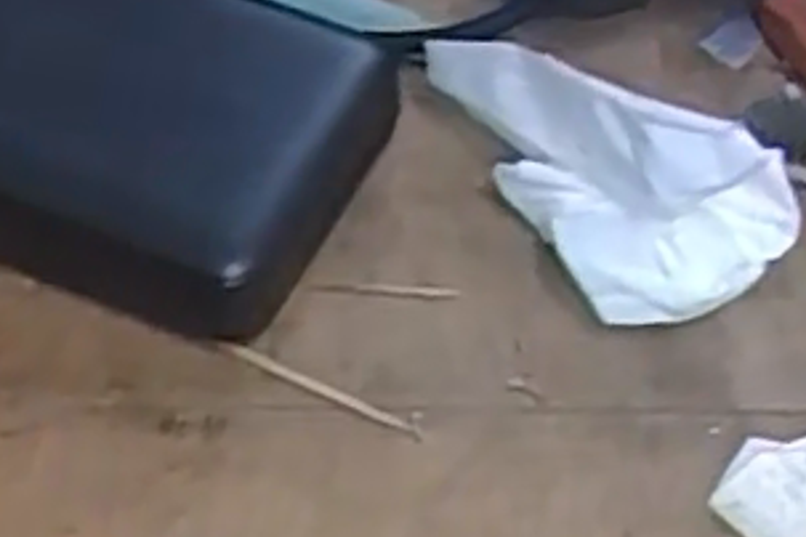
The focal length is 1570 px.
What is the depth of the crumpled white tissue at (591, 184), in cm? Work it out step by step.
Edges: (472, 42), (695, 319)
Physical size ~ 7.3 cm
Size in pixels = sqrt((695 - 472)**2 + (319 - 42)**2) = 356 px
Distance from the camera = focal length * physical size / size in pixels = 1570 * 7.3 / 356 = 32.2 cm
